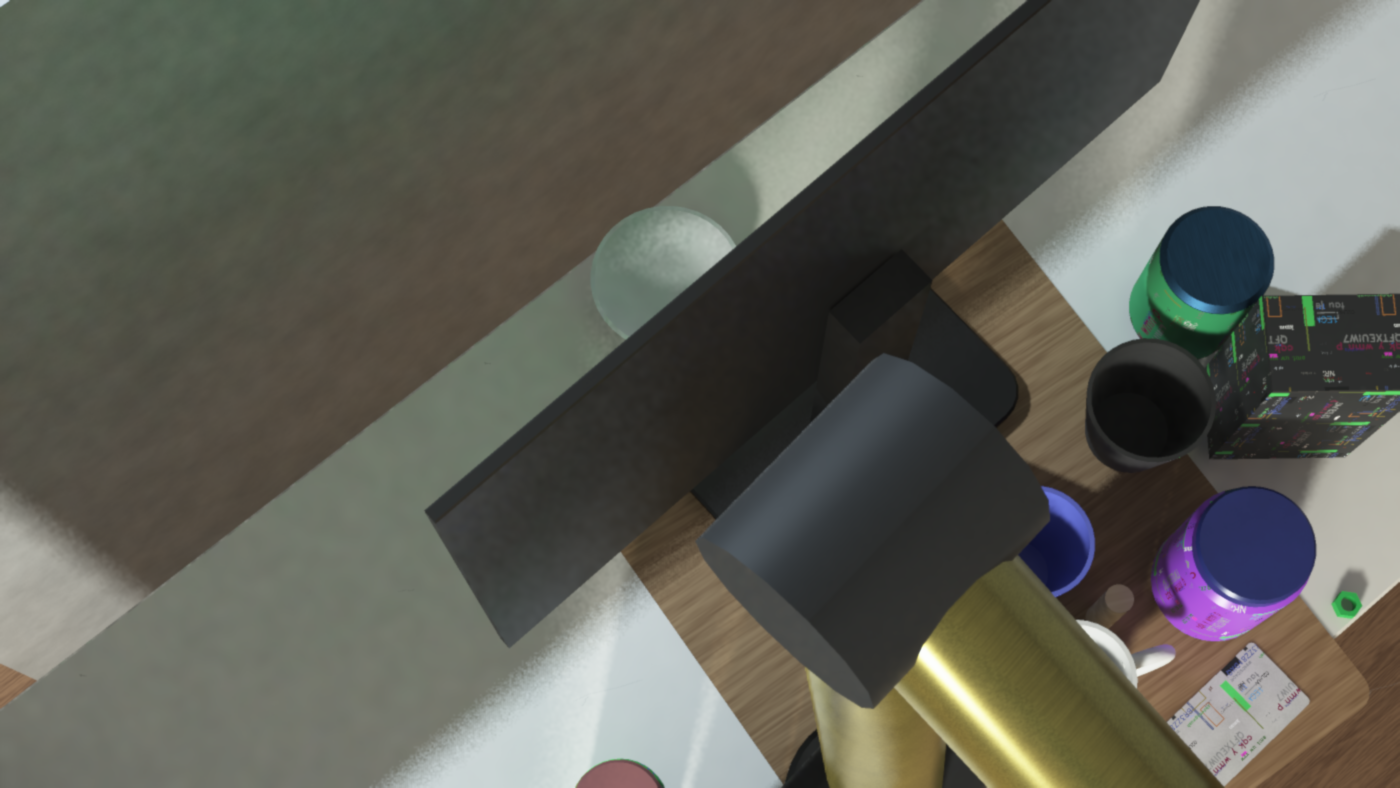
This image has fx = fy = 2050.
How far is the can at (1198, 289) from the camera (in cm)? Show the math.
Real span ≈ 9.9 cm
Edge pixels: (1168, 341), (1244, 214)
Span in the image = √((1244 − 1168)² + (341 − 214)²) = 148 px
Distance from the camera = focal length × real span / span in the image = 2050 × 9.9 / 148 = 137.1 cm
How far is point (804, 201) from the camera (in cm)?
93.4
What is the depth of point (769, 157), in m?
1.458
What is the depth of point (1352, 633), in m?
2.001
